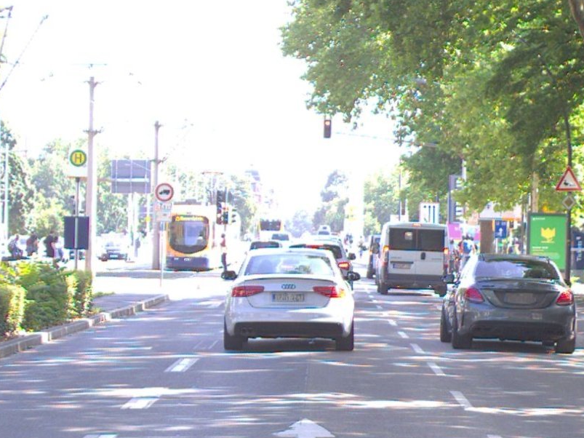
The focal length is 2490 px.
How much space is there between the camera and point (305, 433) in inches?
741

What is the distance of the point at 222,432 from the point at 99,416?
1.98m

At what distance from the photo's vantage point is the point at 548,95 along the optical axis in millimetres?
70496

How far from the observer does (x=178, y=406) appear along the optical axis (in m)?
21.6

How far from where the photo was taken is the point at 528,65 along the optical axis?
70.9 meters

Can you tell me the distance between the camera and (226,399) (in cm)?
2271

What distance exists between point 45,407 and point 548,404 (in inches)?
189

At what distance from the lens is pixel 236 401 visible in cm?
2273

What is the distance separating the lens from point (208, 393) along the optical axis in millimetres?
23528

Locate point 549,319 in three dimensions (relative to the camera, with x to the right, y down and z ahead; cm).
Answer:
(367, 141, 3545)

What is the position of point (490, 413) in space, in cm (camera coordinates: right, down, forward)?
(172, 167, 2144)

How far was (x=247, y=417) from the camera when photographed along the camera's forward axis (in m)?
20.5

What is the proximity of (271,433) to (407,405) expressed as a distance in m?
3.43

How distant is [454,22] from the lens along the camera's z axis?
59225 mm

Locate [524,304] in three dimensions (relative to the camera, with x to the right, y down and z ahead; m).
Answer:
(3.31, 1.21, 35.39)
